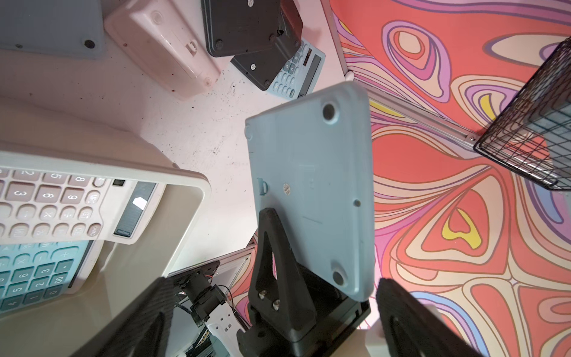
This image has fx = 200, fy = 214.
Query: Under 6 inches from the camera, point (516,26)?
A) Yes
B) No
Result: B) No
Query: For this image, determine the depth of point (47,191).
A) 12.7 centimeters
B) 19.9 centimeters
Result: B) 19.9 centimeters
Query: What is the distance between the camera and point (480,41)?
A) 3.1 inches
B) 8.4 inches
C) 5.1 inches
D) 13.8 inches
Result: D) 13.8 inches
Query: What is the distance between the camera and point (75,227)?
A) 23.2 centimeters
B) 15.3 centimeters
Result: A) 23.2 centimeters
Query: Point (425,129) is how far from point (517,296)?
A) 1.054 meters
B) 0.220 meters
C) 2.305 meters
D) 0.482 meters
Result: D) 0.482 meters
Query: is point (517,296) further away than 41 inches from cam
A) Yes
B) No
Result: B) No
